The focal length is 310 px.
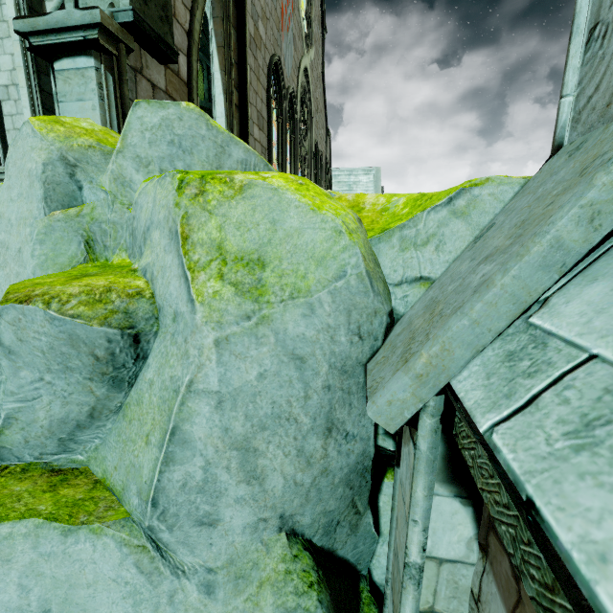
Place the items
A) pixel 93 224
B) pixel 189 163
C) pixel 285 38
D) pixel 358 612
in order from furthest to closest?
pixel 285 38, pixel 189 163, pixel 93 224, pixel 358 612

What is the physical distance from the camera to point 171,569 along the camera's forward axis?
180 cm

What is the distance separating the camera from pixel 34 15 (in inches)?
141

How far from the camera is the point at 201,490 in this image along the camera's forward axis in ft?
5.87

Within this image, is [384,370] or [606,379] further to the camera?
[384,370]

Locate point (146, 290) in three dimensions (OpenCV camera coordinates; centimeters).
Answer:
(-112, -11, 214)

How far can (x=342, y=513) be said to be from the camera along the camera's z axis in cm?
240

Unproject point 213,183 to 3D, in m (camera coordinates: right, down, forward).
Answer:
(-0.67, -0.88, 2.20)

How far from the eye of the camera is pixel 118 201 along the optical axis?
332 centimetres

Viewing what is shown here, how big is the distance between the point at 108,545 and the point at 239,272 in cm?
172

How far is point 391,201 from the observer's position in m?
3.17

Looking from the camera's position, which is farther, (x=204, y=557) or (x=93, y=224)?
(x=93, y=224)

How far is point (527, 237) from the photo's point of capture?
1.35 m

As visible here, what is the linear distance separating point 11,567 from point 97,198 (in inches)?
124

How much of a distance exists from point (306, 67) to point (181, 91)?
13.2 meters

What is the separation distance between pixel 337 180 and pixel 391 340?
39194mm

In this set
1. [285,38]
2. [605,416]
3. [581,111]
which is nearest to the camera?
[605,416]

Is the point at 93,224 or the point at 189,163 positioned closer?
the point at 93,224

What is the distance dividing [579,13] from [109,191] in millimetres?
3981

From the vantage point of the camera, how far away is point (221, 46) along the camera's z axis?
748 cm

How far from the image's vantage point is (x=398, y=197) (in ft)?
10.3

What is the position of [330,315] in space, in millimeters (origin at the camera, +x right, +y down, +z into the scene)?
(150, 56, 1878)

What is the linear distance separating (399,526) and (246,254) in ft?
7.26
